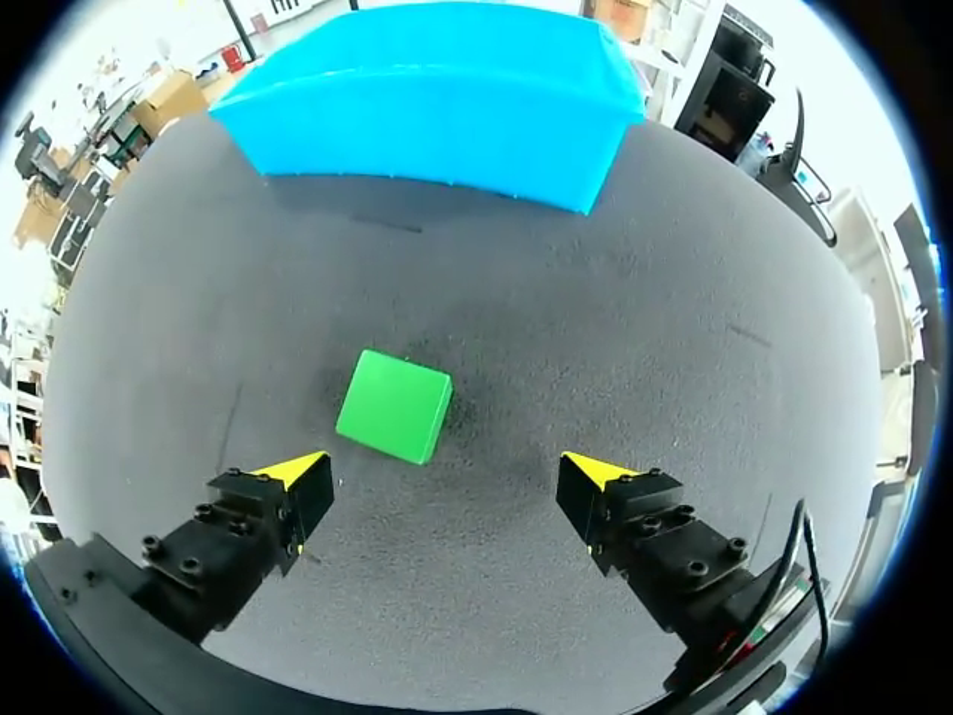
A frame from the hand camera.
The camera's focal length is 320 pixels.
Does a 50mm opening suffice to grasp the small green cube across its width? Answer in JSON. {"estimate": true}
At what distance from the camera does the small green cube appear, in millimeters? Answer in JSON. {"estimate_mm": 92}
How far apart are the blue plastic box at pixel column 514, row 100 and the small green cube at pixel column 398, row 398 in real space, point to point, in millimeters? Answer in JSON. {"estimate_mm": 116}
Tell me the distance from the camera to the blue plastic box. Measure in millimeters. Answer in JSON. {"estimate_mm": 91}
